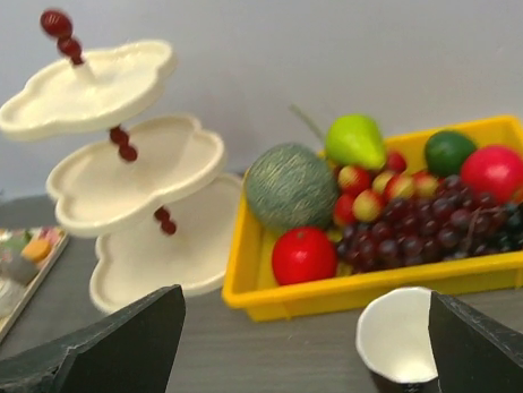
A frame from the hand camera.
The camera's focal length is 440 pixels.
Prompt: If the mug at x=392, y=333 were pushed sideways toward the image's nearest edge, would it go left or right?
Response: right

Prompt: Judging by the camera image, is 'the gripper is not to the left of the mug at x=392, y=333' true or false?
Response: false

